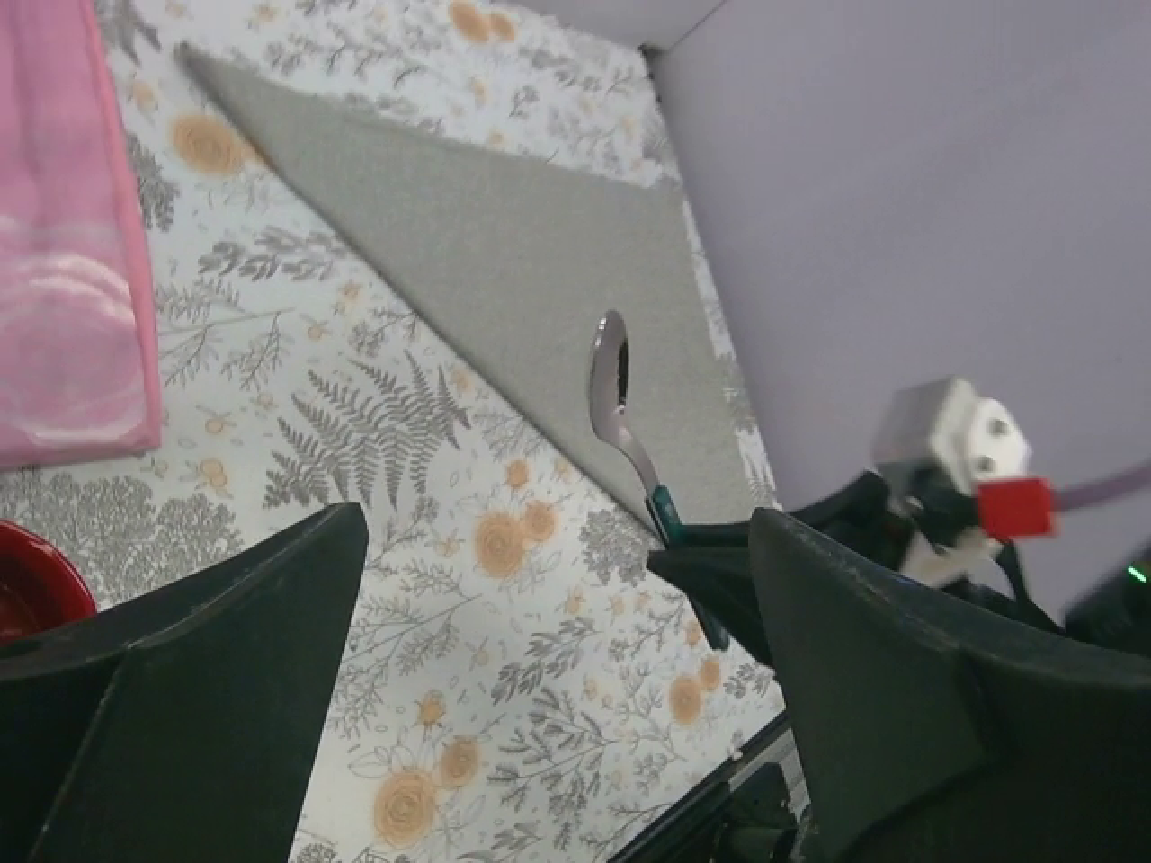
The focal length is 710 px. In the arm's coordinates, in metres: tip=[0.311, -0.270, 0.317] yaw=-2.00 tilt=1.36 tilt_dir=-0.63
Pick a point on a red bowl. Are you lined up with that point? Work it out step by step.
Red bowl: at (45, 594)
Going straight down, the gripper lands at: (164, 641)
Gap right in the picture ~ -0.061 m
Gap up in the picture ~ 0.006 m
Picture right, in the arm's axes = (cos(yaw), sin(yaw)) = (cos(-2.00), sin(-2.00)) = (-0.416, -0.909)
Picture up, in the arm's axes = (-sin(yaw), cos(yaw)) = (0.909, -0.416)
Move = gap right * picture right + gap up * picture up = -0.061 * (-0.416, -0.909) + 0.006 * (0.909, -0.416) = (0.031, 0.053) m
Target = tip + move = (0.311, -0.270) + (0.031, 0.053) = (0.342, -0.217) m
Length of the move = sqrt(0.031**2 + 0.053**2) = 0.061 m
Lined up (within 0.02 m)? 0.061 >= 0.02, so no
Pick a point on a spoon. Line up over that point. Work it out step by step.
Spoon: at (608, 349)
Going straight down, the gripper lands at: (164, 641)
Gap right in the picture ~ 0.105 m
Gap up in the picture ~ 0.119 m
Picture right, in the arm's axes = (cos(yaw), sin(yaw)) = (cos(-2.00), sin(-2.00)) = (-0.416, -0.909)
Picture up, in the arm's axes = (-sin(yaw), cos(yaw)) = (0.909, -0.416)
Move = gap right * picture right + gap up * picture up = 0.105 * (-0.416, -0.909) + 0.119 * (0.909, -0.416) = (0.064, -0.145) m
Target = tip + move = (0.311, -0.270) + (0.064, -0.145) = (0.375, -0.415) m
Length of the move = sqrt(0.064**2 + (-0.145)**2) = 0.158 m
Lined up to begin with (within 0.02 m)? 0.158 >= 0.02, so no
